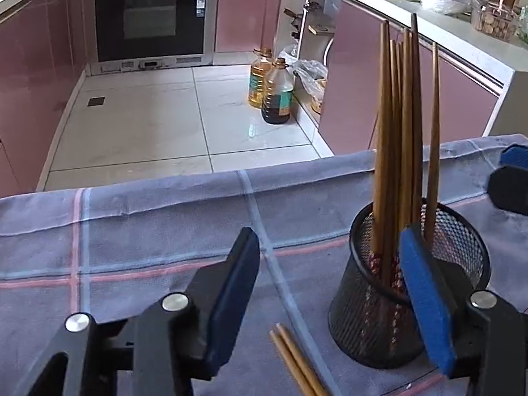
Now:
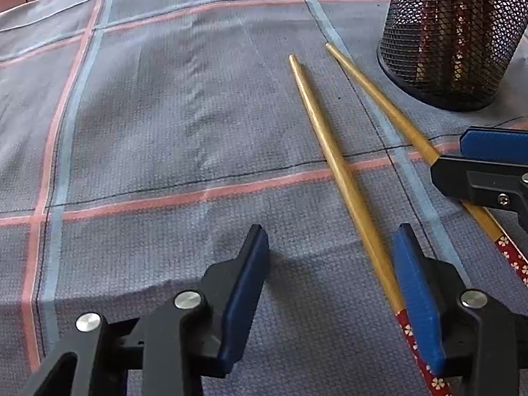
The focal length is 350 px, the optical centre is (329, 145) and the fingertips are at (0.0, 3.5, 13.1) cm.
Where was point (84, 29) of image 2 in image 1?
[69, 269]
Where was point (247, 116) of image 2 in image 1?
[232, 395]
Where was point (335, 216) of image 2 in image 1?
out of view
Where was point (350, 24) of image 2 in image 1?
[305, 286]
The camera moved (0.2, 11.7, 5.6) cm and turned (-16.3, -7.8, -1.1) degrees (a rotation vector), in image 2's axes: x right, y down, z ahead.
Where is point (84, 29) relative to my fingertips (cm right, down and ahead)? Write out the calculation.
In image 1: (69, 269)
Lens distortion: too large to triangulate
Estimated depth ≈ 20.1 cm
Right of the camera ≈ -18.1 cm
Down from the camera ≈ -8.6 cm
From the fingertips = (right, down, depth) − fingertips = (-18.1, -8.6, 20.1) − (0.0, 3.5, 13.1) = (-18.1, -12.1, 7.0) cm
Between the fingers? no
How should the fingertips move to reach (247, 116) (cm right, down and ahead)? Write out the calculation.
In image 1: (232, 395)
Lens distortion: too large to triangulate
Estimated depth ≈ 16.5 cm
Right of the camera = (x − centre x) × depth / focal length = (247 − 329) × 16.5 / 350 = -3.9 cm
Down from the camera = (y − centre y) × depth / focal length = (116 − 145) × 16.5 / 350 = -1.4 cm
From the fingertips = (right, down, depth) − fingertips = (-3.9, -1.4, 16.5) − (0.0, 3.5, 13.1) = (-3.9, -4.9, 3.4) cm
Between the fingers? no
